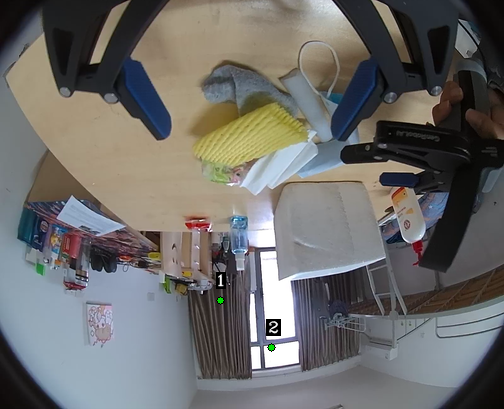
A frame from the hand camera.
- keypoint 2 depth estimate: 2868 mm
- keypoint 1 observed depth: 3096 mm
